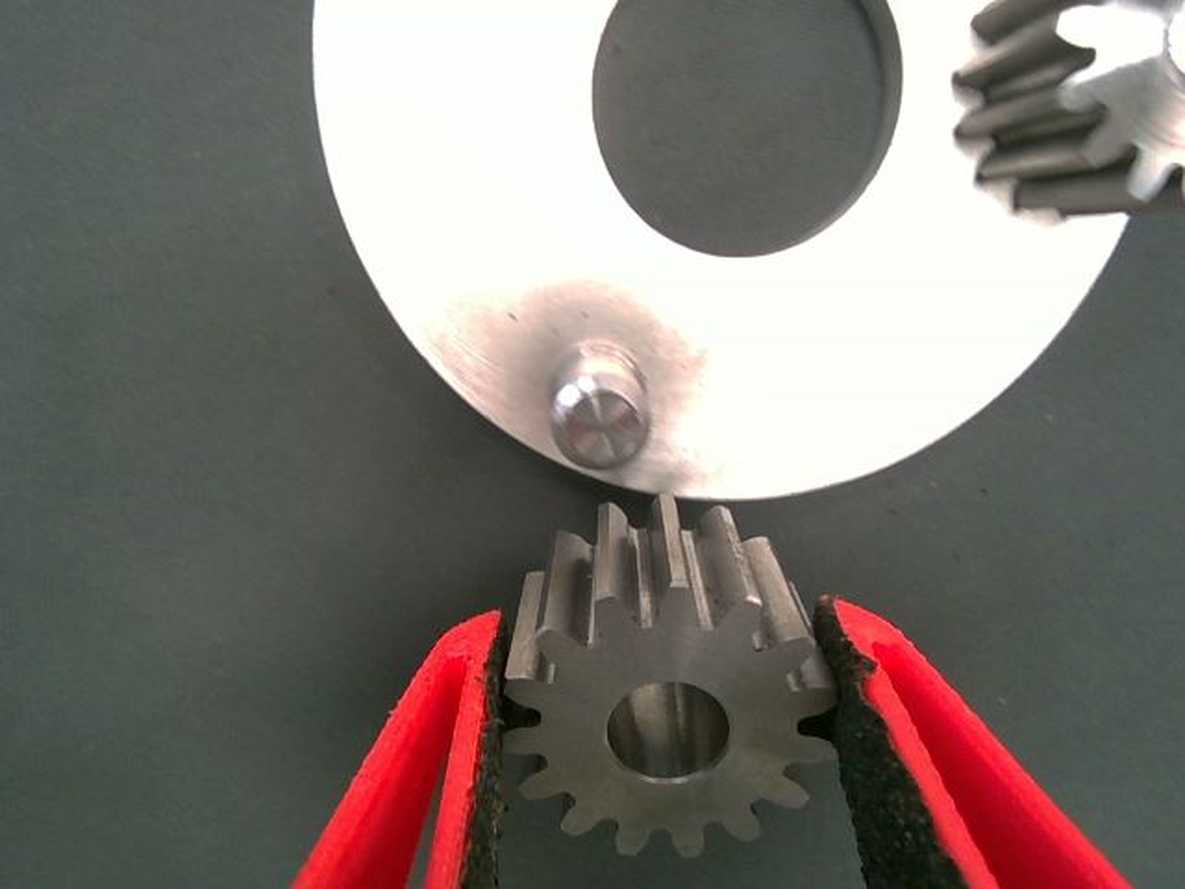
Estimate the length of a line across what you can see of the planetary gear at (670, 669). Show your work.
True span ≈ 4.6 cm
Edge pixels: (670, 497), (670, 838)
Span in pixels = 838 - 497 = 341 px
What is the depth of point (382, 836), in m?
0.065
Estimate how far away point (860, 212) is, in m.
0.120
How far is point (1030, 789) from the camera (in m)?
0.063
